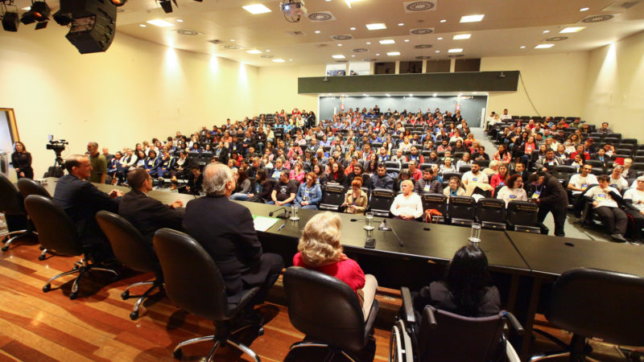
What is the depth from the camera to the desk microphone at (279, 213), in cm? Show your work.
Opposite edges: (269, 212), (290, 212)
Physical span parallel to the image plane ≈ 21.0 cm
Span in the image = 290 - 269 = 21 px
Focal length ≈ 290 px
Depth = focal length * physical span / span in the image = 290 * 21.0 / 21 = 290.0 cm
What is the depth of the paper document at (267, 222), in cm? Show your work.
Opposite edges: (253, 216), (278, 220)
Physical span parallel to the image plane ≈ 23.7 cm
Span in the image = sqrt((278 - 253)^2 + (220 - 216)^2) = 25 px
Depth = focal length * physical span / span in the image = 290 * 23.7 / 25 = 274.9 cm
